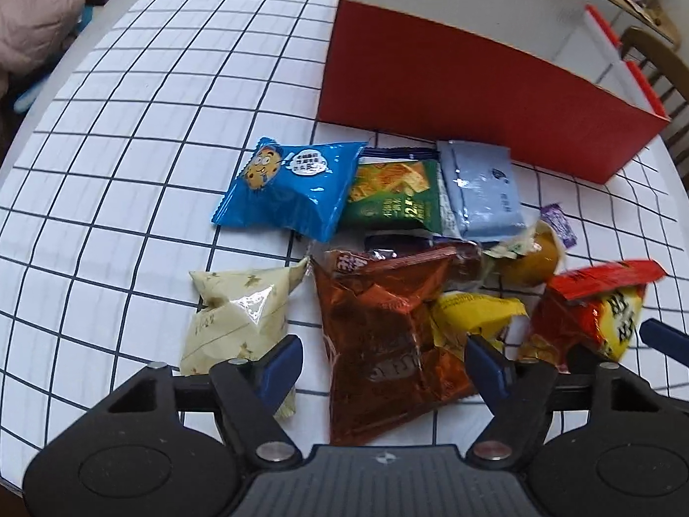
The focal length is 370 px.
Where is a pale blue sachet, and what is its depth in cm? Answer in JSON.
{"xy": [480, 196], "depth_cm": 25.1}
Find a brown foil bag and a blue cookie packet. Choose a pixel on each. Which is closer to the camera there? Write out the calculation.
Brown foil bag: pixel (384, 325), depth ≈ 16.5 cm
Blue cookie packet: pixel (290, 189), depth ≈ 18.9 cm
Compare the depths: 16.5 < 18.9
Closer to the camera: brown foil bag
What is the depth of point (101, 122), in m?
0.221
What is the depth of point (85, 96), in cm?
22.6
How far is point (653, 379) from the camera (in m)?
0.249
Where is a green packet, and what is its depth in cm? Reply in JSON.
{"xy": [394, 196], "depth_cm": 21.5}
